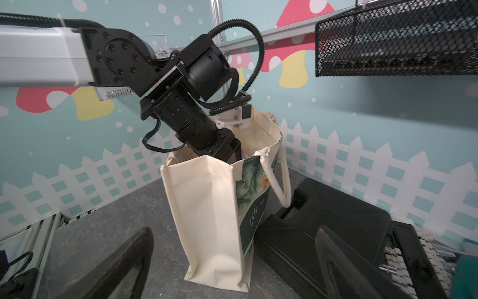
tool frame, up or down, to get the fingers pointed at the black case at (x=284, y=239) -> Go down.
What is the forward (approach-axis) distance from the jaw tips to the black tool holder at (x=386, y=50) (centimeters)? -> I'd say 19.6 centimeters.
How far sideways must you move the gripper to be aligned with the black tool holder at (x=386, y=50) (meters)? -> Best guess: 0.204 meters right.
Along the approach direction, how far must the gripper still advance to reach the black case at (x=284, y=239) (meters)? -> 0.153 meters in the pointing direction.
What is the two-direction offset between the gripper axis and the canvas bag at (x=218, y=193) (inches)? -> Move 1.1 inches left and 3.4 inches down.
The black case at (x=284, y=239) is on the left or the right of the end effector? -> Looks like right.
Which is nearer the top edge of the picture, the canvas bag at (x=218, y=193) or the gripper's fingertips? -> The canvas bag at (x=218, y=193) is nearer the top of the picture than the gripper's fingertips.
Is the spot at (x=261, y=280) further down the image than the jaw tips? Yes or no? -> Yes.
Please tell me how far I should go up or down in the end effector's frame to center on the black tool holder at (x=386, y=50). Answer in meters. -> It's 0.094 meters up.
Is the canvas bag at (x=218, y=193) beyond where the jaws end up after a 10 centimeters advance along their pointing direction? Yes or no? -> Yes.
